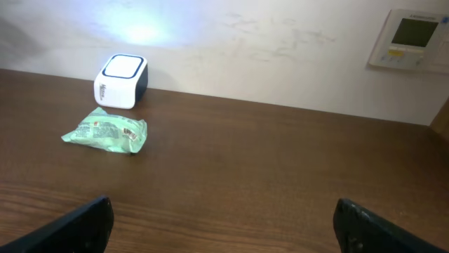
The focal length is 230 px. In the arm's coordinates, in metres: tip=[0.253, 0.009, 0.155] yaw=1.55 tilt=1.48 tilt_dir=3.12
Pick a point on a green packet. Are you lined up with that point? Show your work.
Green packet: at (111, 133)
Going straight down, the gripper lands: below the image
Gap right in the image ~ -0.163 m
Gap up in the image ~ 0.235 m
Image right, in the arm's axes = (cos(yaw), sin(yaw)) = (cos(1.55), sin(1.55)) = (0.021, 1.000)
Image up, in the arm's axes = (-sin(yaw), cos(yaw)) = (-1.000, 0.021)
Move = gap right * image right + gap up * image up = -0.163 * (0.021, 1.000) + 0.235 * (-1.000, 0.021) = (-0.238, -0.158) m
New position = tip + move = (0.253, 0.009) + (-0.238, -0.158) = (0.015, -0.149) m
Distance to move = sqrt((-0.238)**2 + (-0.158)**2) = 0.286 m
Lined up (within 0.02 m)? 0.286 >= 0.02, so no
